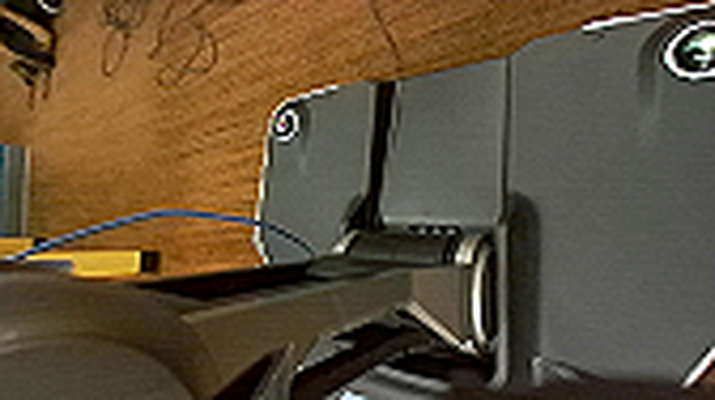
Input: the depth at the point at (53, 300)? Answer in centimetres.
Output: Approximately 10.8 cm.
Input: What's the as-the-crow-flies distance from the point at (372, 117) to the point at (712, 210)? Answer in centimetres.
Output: 40.0 cm or so.
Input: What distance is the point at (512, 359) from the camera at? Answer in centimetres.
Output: The depth is 41.0 cm.
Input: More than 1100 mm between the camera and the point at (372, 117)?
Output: No.
